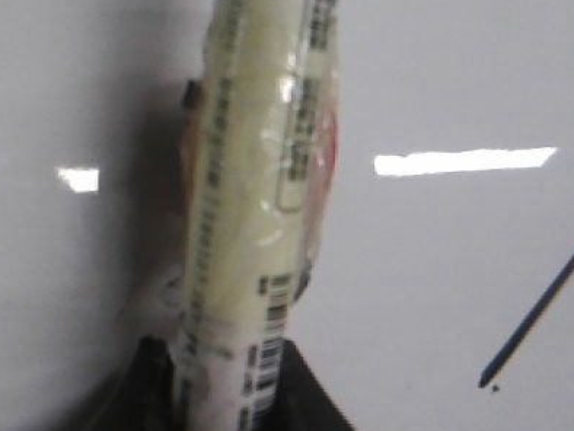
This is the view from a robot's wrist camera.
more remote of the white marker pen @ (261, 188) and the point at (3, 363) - the point at (3, 363)
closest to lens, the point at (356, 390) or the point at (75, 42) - the point at (75, 42)
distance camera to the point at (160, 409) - 8.9 centimetres
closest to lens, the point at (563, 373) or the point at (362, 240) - the point at (362, 240)
